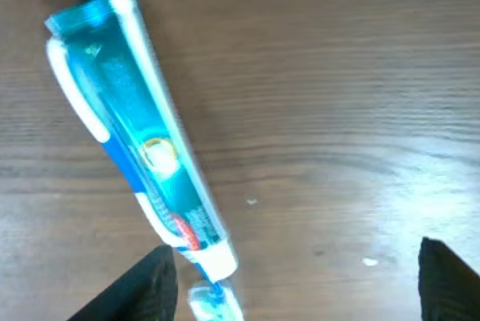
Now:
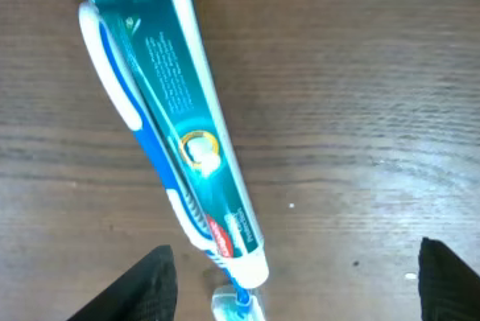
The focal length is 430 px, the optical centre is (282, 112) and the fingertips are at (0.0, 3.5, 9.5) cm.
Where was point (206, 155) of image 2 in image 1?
[164, 159]
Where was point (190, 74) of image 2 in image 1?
[144, 90]
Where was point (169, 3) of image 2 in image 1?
[120, 32]
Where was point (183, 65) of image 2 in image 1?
[138, 83]
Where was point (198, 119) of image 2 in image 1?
[154, 128]
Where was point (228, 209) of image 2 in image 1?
[190, 207]
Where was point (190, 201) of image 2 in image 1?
[159, 203]
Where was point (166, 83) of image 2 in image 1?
[125, 100]
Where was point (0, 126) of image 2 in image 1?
out of view
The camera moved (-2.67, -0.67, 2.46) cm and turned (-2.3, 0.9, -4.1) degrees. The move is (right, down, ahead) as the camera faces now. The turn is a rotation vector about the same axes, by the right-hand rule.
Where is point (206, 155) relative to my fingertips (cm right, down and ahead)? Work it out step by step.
In image 1: (164, 159)
Lens distortion: small
With the camera's turn undone = (164, 159) rotated by (2.3, -0.9, 4.1) degrees = (155, 133)
Shift in x = 155 - 206 = -51 px
Pixels from centre = 155 - 282 = -127 px
Depth = (focal length * move right - pixels from centre * move ahead) / shift = (430 * (-2.67) - (-127) * 2.46) / (-51) = (-1148.1 - (-312.42)) / (-51) = -835.68 / (-51) = 16.4 cm
Right of the camera = (x - centre x) * depth / focal length = (206 - 282) * 16.4 / 430 = -2.9 cm
Down from the camera = (y - centre y) * depth / focal length = (155 - 112) * 16.4 / 430 = 1.6 cm
From the fingertips = (right, down, depth) - fingertips = (-2.9, 1.6, 16.4) - (0.0, 3.5, 9.5) = (-2.9, -1.9, 6.9) cm
Between the fingers? no
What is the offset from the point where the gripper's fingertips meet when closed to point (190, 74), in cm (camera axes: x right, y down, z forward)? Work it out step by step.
In image 1: (144, 90)
Lens distortion: small
With the camera's turn undone = (144, 90) rotated by (2.3, -0.9, 4.1) degrees = (139, 62)
Shift in x = 139 - 190 = -51 px
Pixels from centre = 139 - 282 = -143 px
Depth = (focal length * move right - pixels from centre * move ahead) / shift = (430 * (-2.67) - (-143) * 2.46) / (-51) = (-1148.1 - (-351.78)) / (-51) = -796.32 / (-51) = 15.6 cm
Right of the camera = (x - centre x) * depth / focal length = (190 - 282) * 15.6 / 430 = -3.3 cm
Down from the camera = (y - centre y) * depth / focal length = (74 - 112) * 15.6 / 430 = -1.4 cm
From the fingertips = (right, down, depth) - fingertips = (-3.3, -1.4, 15.6) - (0.0, 3.5, 9.5) = (-3.3, -4.9, 6.1) cm
Between the fingers? no
